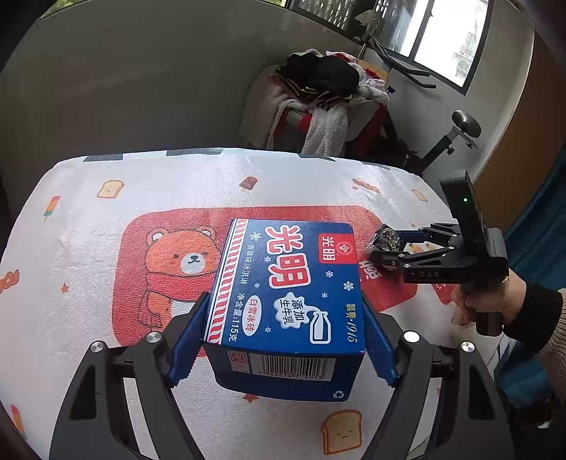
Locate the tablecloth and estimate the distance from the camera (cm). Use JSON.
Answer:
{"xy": [106, 248], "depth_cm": 18.9}

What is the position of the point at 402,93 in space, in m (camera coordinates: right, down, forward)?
(0.869, -1.018, 1.132)

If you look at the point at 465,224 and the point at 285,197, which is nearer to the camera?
the point at 465,224

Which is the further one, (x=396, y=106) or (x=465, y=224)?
(x=396, y=106)

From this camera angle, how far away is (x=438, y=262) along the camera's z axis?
0.173 m

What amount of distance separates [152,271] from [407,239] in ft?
1.081

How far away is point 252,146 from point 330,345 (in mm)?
1145

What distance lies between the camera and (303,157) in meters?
0.429

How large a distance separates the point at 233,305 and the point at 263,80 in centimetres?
112.2

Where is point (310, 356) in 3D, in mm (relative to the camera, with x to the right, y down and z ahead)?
(12, 49, 79)

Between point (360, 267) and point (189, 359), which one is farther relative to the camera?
point (360, 267)

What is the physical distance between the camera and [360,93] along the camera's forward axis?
2.545 feet

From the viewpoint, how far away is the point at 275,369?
8.5 cm

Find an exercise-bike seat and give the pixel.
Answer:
[467, 124]

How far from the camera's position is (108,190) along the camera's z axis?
243 mm

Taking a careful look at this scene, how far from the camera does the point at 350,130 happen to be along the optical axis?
890 millimetres

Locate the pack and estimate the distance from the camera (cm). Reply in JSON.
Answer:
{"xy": [382, 235], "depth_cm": 27.6}

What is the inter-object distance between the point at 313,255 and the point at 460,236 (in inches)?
8.36

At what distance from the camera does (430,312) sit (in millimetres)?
235

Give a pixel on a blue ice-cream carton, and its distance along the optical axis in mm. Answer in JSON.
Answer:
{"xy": [290, 283], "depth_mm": 104}

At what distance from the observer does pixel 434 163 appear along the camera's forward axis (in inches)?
44.68
